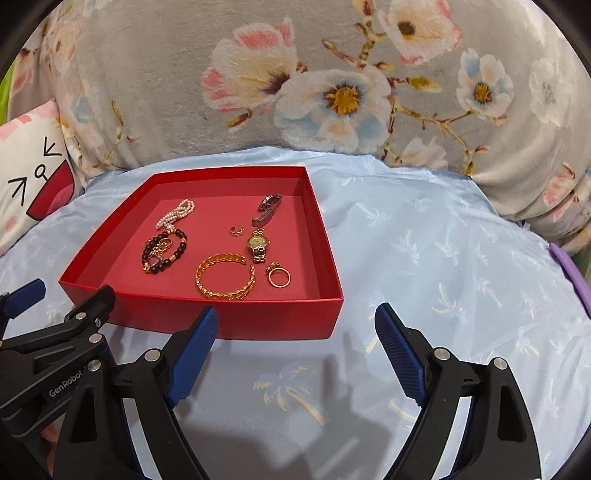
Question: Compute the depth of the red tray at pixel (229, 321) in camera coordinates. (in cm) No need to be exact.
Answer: The depth is 14 cm.

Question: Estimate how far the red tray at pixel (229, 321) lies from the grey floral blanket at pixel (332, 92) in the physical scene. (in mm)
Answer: That's roughly 395 mm.

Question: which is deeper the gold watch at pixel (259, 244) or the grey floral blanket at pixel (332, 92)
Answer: Probably the grey floral blanket.

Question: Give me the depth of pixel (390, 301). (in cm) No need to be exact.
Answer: The camera is 19 cm from pixel (390, 301).

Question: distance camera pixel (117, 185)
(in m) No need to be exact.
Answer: I'd say 0.34 m.

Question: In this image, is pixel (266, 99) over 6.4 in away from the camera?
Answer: yep

